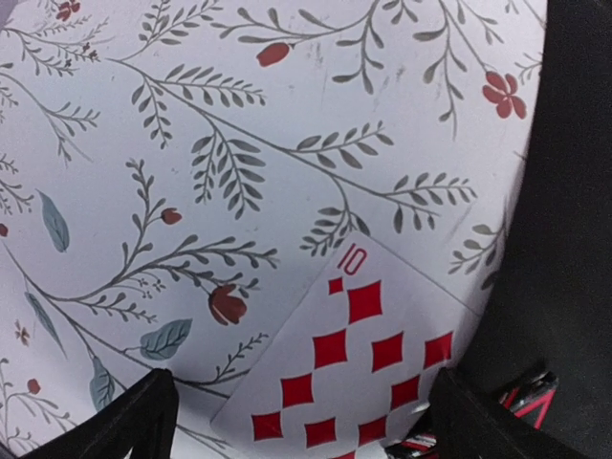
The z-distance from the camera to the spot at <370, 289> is 4 inches.
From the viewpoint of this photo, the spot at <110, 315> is 4 inches away.
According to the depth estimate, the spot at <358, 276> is 4 inches from the camera.
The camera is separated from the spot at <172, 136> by 4 inches.
